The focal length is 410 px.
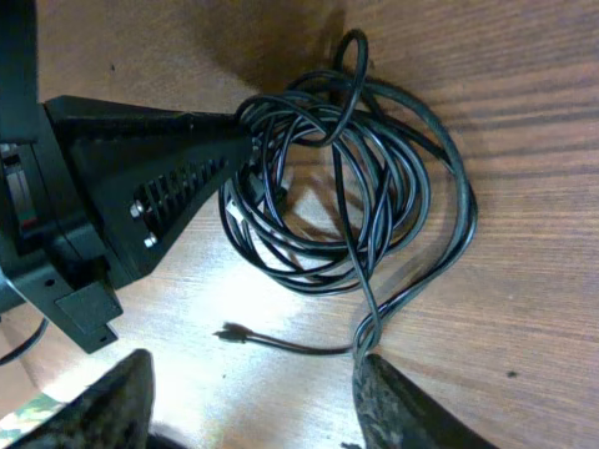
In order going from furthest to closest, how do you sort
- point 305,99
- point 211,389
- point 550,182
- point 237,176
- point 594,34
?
point 211,389 > point 237,176 > point 305,99 > point 550,182 > point 594,34

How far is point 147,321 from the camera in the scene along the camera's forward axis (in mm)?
375

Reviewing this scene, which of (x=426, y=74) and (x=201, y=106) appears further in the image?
(x=201, y=106)

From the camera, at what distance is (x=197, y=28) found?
7.96 inches

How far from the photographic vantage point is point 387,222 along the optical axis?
0.181m

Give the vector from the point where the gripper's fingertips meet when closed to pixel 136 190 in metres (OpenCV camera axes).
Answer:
(-0.050, -0.047, 0.050)

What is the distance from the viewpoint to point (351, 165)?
0.591 feet

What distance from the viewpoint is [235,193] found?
0.207 meters

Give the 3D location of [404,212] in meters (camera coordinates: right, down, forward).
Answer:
(0.045, -0.005, 0.179)

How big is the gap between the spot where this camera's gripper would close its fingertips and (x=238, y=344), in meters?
0.225

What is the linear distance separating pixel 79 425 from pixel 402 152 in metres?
0.146

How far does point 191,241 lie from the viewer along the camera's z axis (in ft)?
0.926

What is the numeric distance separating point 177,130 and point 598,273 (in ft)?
0.553

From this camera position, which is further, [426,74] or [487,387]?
[487,387]

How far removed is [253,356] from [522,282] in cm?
19.4

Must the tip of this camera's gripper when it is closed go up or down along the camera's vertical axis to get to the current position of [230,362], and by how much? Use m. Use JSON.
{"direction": "down", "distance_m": 0.078}

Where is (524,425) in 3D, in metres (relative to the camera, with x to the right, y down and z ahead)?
(0.108, 0.097, 0.205)

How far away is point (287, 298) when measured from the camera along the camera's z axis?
255 millimetres

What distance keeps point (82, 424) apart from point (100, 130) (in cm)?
11.5

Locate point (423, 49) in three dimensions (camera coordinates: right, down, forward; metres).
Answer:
(0.046, -0.065, 0.155)

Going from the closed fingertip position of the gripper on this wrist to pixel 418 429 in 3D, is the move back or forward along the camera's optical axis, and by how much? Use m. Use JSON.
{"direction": "back", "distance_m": 0.030}

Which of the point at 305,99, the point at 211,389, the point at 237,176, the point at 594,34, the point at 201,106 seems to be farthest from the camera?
the point at 211,389

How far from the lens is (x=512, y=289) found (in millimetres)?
178

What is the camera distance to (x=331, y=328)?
24.6 centimetres

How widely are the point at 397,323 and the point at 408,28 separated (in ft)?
0.461

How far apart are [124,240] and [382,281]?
0.128 metres

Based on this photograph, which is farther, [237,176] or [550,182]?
[237,176]
